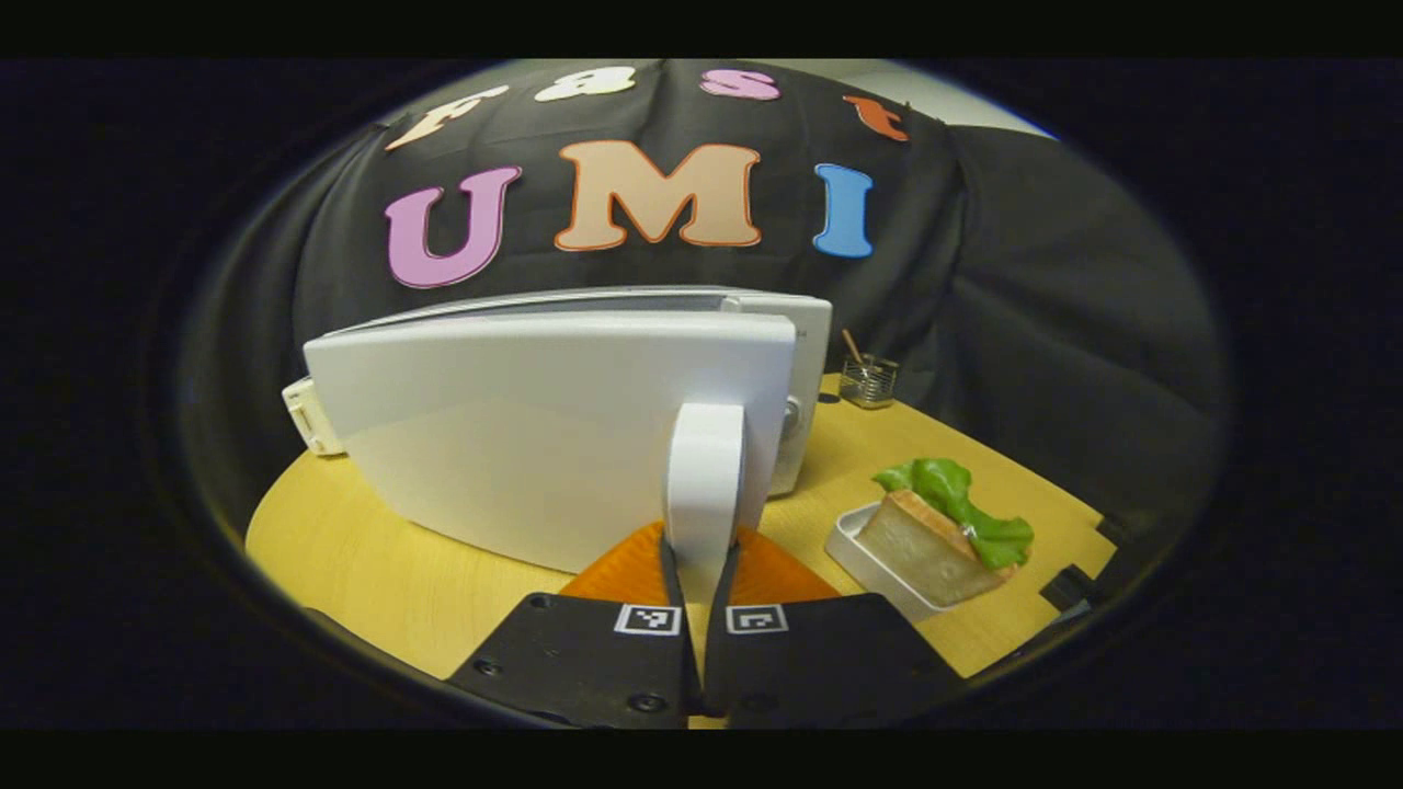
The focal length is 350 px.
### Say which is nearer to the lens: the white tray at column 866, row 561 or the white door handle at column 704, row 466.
the white door handle

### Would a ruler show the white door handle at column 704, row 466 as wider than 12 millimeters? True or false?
true

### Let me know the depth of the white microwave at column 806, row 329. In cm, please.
25.1 centimeters

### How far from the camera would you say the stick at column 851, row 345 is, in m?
0.621 meters

